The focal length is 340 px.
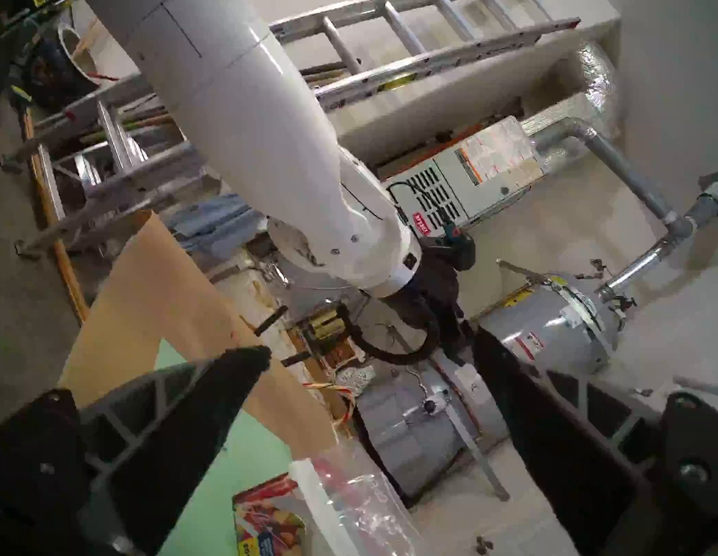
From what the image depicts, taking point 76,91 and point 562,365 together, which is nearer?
point 76,91

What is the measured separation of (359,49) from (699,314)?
2423 mm

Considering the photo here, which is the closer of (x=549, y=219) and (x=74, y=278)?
(x=74, y=278)

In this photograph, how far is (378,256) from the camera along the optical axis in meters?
0.294

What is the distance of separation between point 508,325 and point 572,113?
50.40 inches

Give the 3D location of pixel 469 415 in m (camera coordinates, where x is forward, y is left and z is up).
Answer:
(1.578, -0.532, -0.669)

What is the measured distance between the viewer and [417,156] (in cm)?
209.0

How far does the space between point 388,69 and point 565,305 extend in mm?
1466

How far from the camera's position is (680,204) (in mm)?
1969

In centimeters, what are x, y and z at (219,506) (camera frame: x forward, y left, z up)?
(21.9, 9.9, -16.2)

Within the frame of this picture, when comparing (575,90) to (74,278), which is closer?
(74,278)

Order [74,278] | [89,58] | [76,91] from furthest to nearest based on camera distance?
[89,58], [76,91], [74,278]

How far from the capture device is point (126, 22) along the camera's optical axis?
15.4cm

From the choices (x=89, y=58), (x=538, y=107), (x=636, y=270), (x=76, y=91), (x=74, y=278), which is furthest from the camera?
(x=538, y=107)

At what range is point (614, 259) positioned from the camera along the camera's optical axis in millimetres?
2321

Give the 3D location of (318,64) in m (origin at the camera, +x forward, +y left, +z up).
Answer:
(1.485, 0.197, 1.010)

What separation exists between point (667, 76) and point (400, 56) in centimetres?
171.3

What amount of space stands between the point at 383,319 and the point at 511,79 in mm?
1685

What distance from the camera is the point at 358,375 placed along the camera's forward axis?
180.5 centimetres

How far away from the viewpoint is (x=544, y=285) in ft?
6.073

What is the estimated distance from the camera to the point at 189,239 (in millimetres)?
1155

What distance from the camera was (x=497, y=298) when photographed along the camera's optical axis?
227.9 centimetres

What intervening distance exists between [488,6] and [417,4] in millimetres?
419
